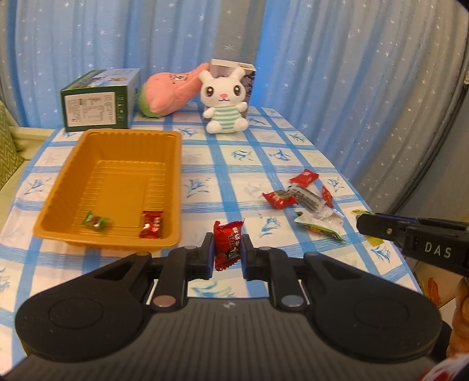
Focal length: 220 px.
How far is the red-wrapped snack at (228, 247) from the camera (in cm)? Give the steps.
Real size: about 3.0 cm
Opposite edges: (228, 223), (228, 266)
Size in the image = 266 - 223 = 43 px
Distance from the camera = focal length * real size / size in the image = 220 * 3.0 / 43 = 15.3 cm
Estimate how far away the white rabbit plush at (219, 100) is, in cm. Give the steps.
Real size: about 11.4 cm
Opposite edges: (202, 102), (244, 99)
Size in the image = sqrt((244 - 202)^2 + (102 - 99)^2) = 42 px
Distance from the camera = focal length * real size / size in the image = 220 * 11.4 / 42 = 59.7 cm
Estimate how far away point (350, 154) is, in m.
1.029
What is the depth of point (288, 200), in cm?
41.5
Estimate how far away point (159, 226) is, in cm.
32.2
